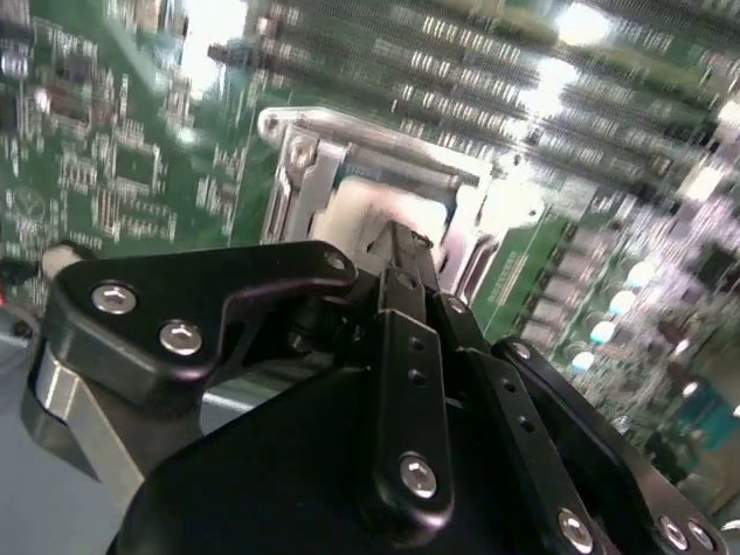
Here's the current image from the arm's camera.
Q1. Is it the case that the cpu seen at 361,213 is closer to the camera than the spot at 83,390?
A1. No

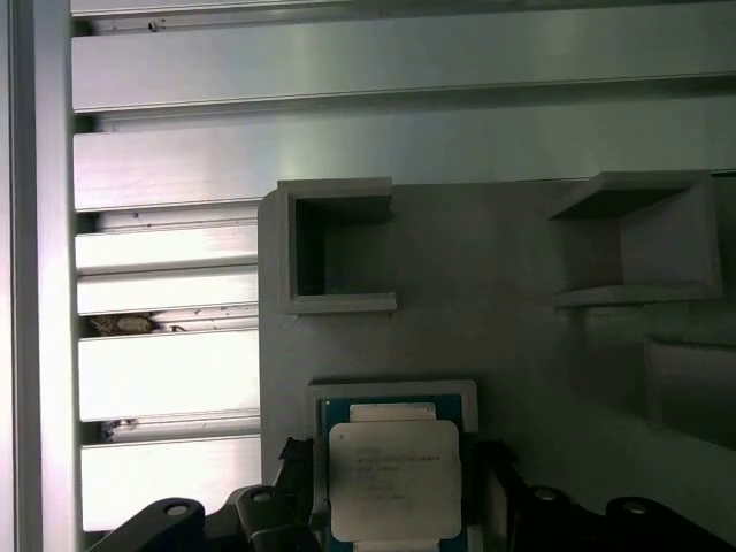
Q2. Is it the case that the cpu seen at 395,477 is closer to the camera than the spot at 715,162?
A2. Yes

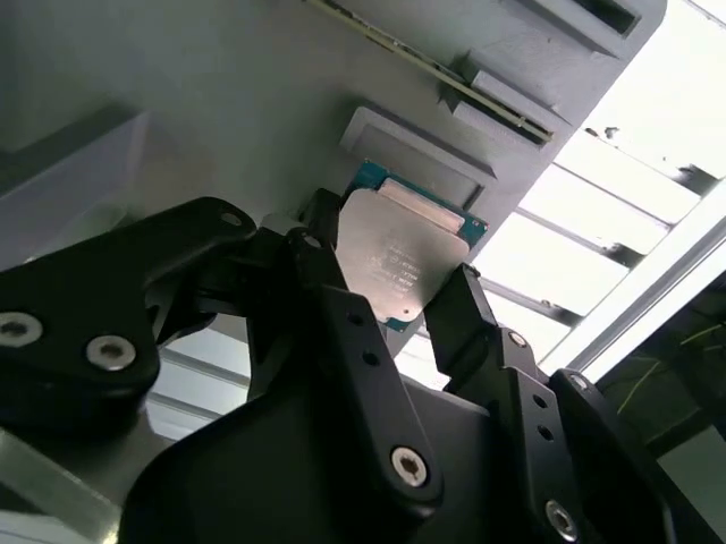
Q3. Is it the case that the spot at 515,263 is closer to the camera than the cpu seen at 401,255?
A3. No

